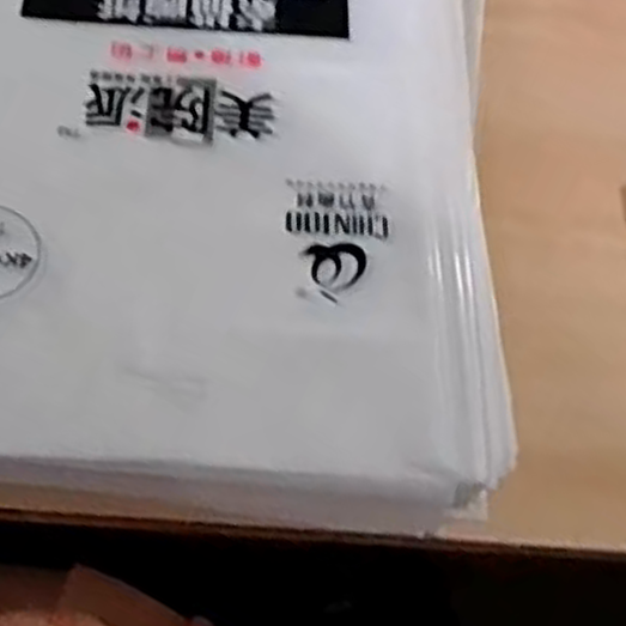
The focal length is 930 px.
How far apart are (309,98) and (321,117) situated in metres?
0.02

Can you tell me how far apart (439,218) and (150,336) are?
9.19 inches

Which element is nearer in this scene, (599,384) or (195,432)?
(195,432)

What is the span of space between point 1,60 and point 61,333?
234 mm

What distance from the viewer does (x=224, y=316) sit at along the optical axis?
65.7cm

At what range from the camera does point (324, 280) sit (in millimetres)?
674

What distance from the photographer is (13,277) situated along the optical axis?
0.65m

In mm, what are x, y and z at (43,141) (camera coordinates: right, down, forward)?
(-204, -129, 684)

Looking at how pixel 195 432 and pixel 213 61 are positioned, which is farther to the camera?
pixel 213 61

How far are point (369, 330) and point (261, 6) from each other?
1.009 ft

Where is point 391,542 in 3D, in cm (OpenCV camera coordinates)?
(5.0, 14.8, 64.5)

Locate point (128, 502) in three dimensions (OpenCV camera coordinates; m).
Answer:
(-0.122, 0.122, 0.629)

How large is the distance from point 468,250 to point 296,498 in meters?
0.22

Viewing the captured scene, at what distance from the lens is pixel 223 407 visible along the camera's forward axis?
636 millimetres

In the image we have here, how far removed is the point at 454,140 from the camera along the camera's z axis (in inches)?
28.96

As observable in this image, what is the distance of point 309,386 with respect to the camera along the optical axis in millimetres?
645

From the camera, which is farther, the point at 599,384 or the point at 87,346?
the point at 599,384

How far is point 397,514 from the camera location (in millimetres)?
639

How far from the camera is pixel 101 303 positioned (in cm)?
65.4

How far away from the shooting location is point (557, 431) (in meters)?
0.73

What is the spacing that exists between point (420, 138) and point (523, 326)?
0.549ft
